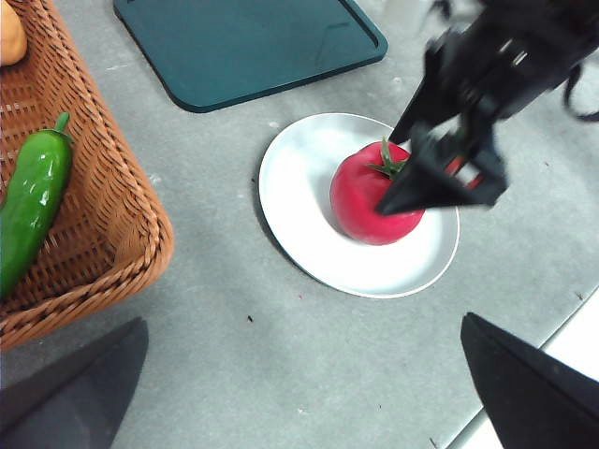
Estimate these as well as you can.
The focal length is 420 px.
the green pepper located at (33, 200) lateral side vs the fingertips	left
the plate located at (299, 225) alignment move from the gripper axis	7 millimeters left, 55 millimeters down
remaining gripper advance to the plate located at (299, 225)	231 millimeters
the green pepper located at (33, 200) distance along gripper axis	155 millimeters
